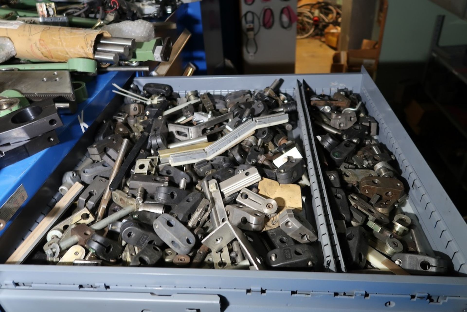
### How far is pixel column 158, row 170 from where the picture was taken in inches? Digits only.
33.3

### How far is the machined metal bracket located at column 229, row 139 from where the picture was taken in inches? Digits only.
33.8

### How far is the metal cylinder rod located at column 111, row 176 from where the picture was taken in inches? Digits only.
32.3

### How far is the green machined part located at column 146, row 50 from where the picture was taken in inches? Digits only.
36.9

